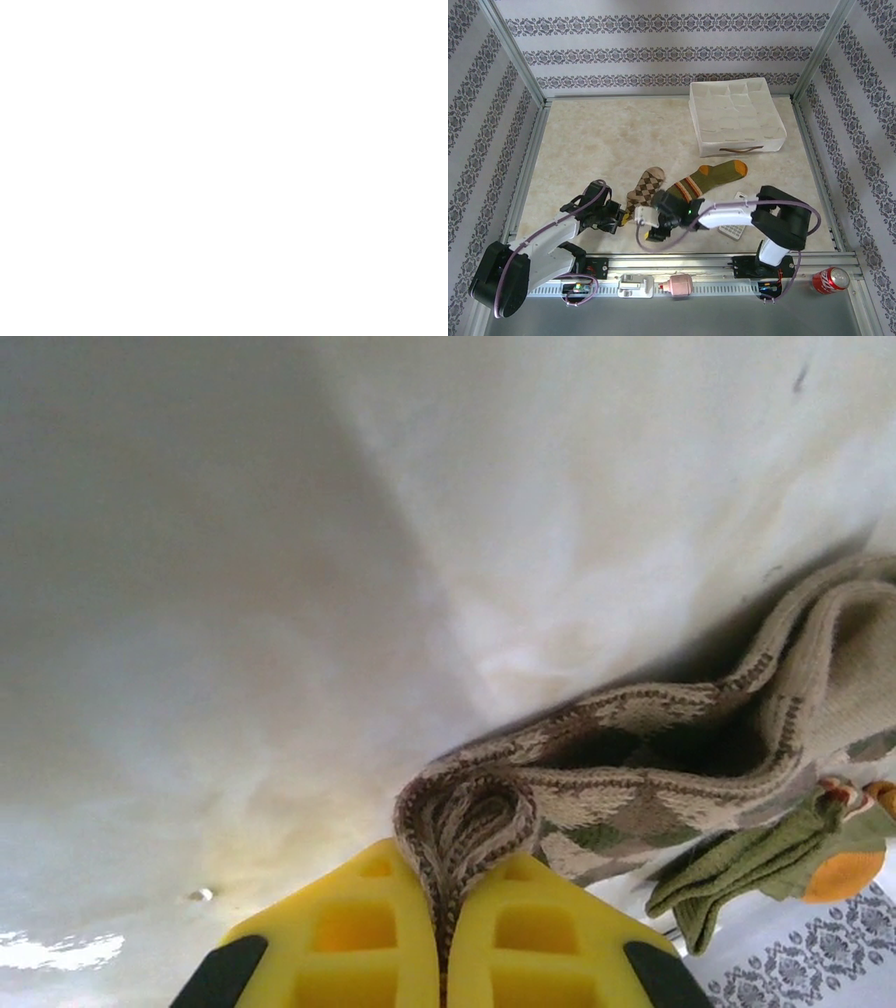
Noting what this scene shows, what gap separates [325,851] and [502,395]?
7.5 cm

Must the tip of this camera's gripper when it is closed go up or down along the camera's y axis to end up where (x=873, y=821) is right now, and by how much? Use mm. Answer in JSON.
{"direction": "down", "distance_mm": 43}

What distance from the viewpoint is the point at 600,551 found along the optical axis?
6.9 centimetres

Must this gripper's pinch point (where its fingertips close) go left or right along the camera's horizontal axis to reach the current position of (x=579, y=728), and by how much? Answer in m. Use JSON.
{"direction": "right", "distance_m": 0.023}

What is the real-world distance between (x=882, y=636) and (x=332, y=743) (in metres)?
0.09

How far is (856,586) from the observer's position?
0.09 metres

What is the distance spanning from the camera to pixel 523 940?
0.07 m

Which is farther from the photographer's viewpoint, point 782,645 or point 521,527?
point 782,645

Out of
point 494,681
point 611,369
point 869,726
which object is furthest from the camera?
point 869,726

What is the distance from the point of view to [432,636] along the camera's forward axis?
2.61 inches

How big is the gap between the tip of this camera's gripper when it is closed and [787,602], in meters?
0.08

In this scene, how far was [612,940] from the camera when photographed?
0.206 ft

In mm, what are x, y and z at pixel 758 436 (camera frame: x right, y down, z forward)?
(39, -29, 66)

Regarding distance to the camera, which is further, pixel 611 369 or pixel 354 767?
pixel 354 767

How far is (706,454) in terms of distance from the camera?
0.210 ft

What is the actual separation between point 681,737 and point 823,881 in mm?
435

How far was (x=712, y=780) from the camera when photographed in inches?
3.54

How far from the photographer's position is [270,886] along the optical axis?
0.09 meters

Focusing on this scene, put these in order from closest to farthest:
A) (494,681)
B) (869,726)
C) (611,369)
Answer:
(611,369)
(494,681)
(869,726)

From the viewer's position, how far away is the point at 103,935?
8.2cm

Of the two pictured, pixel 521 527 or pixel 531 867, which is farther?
pixel 531 867

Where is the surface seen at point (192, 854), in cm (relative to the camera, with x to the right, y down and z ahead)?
(-3.5, 2.5, 7.7)

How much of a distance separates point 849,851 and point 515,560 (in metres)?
0.47

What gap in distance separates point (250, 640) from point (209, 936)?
0.07 meters

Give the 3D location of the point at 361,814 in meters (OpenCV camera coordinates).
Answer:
(-0.013, 0.022, 0.090)

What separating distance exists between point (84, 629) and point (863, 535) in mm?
117

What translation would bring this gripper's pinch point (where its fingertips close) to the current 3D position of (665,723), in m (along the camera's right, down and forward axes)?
(0.039, -0.026, 0.004)
